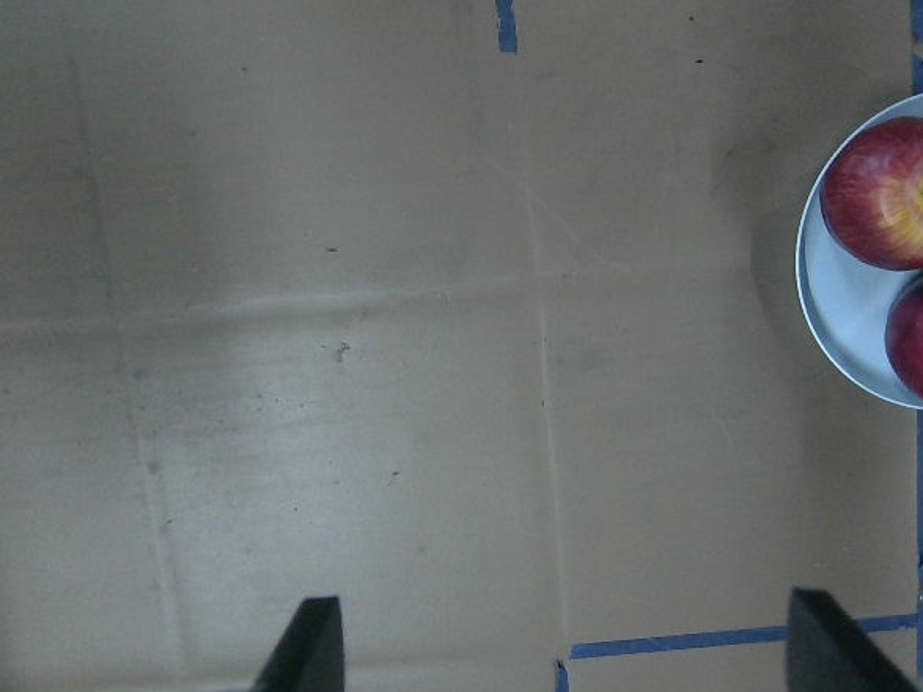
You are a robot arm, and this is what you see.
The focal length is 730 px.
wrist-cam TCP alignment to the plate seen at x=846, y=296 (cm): right by 19, up by 6
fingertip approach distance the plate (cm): 28
